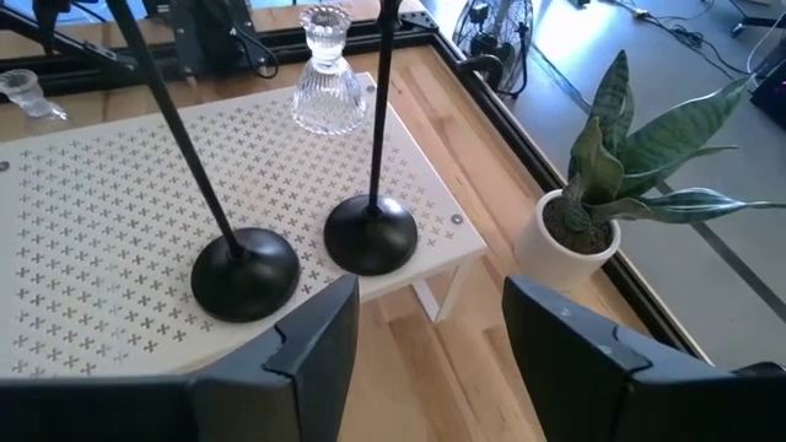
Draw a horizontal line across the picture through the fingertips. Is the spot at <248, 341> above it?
No
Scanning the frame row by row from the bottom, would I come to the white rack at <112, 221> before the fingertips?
No
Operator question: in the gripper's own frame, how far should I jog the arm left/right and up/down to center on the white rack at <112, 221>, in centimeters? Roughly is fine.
Left by 22 centimeters and down by 4 centimeters
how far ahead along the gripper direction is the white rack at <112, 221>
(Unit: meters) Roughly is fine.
0.17 meters
